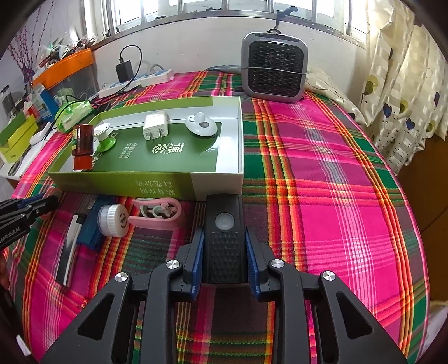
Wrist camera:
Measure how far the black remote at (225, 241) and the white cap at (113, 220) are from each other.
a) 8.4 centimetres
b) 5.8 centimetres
a) 8.4 centimetres
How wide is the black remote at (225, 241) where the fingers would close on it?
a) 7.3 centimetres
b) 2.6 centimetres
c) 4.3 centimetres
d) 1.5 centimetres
b) 2.6 centimetres
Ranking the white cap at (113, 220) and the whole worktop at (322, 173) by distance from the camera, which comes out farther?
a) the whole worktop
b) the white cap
a) the whole worktop
